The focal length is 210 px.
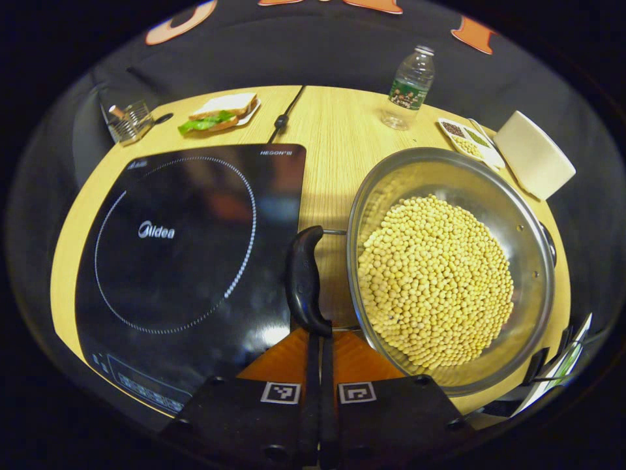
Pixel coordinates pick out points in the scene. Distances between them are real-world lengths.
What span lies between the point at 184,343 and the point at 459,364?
9.36 inches

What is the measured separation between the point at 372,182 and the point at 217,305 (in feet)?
0.485

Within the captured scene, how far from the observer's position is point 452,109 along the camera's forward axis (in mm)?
396

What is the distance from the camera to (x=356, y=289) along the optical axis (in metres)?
0.109

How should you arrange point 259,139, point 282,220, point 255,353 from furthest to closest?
point 259,139 > point 282,220 > point 255,353

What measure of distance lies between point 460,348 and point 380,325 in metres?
0.096

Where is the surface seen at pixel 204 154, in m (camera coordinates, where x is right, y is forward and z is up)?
(-0.117, 0.185, 0.098)

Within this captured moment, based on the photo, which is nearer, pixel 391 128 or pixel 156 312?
pixel 156 312

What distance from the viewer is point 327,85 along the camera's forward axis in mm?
411

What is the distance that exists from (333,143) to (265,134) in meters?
0.104

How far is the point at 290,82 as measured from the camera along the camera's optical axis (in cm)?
40.6

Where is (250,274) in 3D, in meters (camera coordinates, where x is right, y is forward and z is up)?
(-0.043, 0.134, -0.031)

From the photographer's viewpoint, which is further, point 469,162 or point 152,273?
point 469,162

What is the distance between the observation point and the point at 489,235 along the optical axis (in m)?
0.187

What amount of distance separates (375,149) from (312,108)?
6.64 inches

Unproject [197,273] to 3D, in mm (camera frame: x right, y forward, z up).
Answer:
(-83, 130, -31)

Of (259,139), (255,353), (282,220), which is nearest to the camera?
(255,353)

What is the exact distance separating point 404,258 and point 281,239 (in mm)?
113

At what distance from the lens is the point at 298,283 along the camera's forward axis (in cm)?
11.2

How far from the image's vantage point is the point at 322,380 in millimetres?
69

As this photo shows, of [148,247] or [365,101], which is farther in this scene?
[365,101]

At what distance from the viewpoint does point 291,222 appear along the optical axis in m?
0.155

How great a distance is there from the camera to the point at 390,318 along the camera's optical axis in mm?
148
